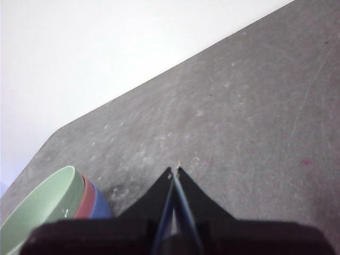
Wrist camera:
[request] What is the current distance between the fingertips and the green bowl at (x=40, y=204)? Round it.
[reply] About 36cm
